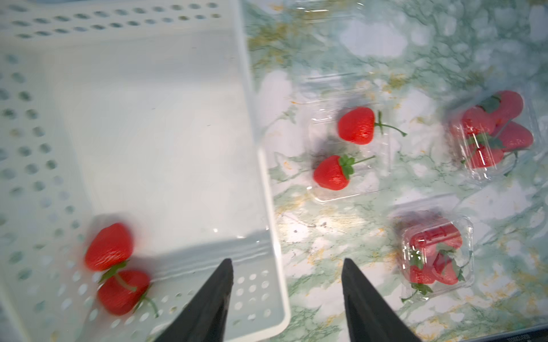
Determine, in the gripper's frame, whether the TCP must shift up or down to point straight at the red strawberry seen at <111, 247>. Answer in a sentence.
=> To aim directly at the red strawberry seen at <111, 247>, the end effector must shift, in its own frame, down.
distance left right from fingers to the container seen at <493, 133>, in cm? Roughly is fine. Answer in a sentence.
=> The left/right displacement of the container seen at <493, 133> relative to the tool tip is 26 centimetres to the right.
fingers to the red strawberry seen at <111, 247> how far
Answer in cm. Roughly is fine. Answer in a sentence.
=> The straight-line distance between the gripper tips and the red strawberry seen at <111, 247> is 22 centimetres.
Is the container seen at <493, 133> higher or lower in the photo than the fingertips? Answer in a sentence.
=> The container seen at <493, 133> is higher in the photo.
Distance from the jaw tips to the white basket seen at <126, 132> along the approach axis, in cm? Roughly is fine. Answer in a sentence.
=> In the pointing direction, the distance still to close between the jaws and the white basket seen at <126, 132> is 14 centimetres.
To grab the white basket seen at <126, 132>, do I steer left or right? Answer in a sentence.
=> Relative to the end effector, the white basket seen at <126, 132> falls on the left.
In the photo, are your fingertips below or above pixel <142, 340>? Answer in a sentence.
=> The fingertips appear above pixel <142, 340> in the photo.
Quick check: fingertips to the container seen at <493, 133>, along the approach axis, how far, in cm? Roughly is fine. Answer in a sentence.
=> Counting only the direction the gripper points, the container seen at <493, 133> is ahead of the jaw tips by 16 centimetres.
